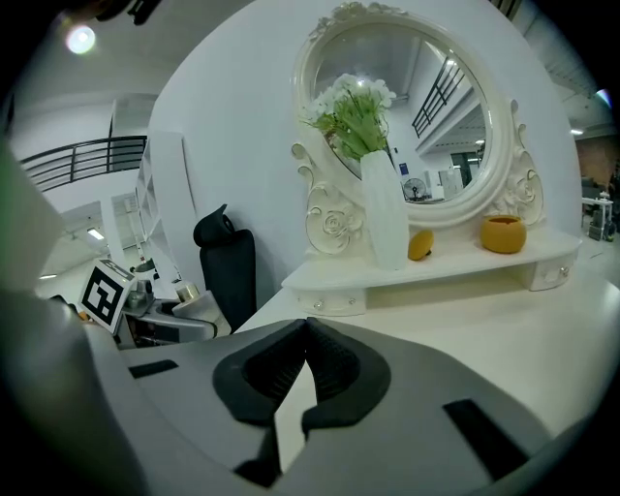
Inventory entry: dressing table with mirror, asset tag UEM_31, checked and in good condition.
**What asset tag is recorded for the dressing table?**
UEM_31

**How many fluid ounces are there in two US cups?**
16 fluid ounces

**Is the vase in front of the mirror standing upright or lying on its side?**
Standing upright

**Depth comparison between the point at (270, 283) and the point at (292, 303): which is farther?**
the point at (270, 283)

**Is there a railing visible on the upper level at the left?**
Yes, there is a dark railing on the upper level at the left.

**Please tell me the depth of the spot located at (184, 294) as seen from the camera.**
about 0.164m

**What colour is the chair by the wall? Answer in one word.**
Black

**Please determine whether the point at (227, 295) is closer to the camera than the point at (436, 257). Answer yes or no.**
no

